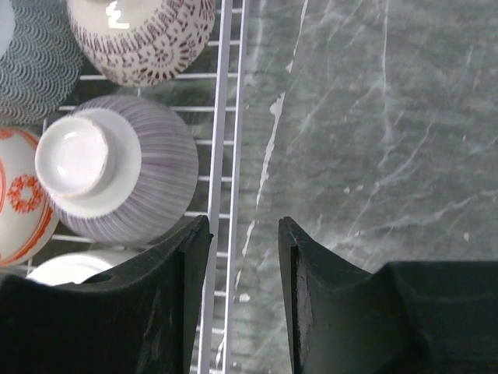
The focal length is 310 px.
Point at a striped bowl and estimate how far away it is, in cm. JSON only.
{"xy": [117, 163], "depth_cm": 18.0}
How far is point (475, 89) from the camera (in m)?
0.238
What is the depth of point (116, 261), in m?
0.186
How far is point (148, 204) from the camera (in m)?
0.189
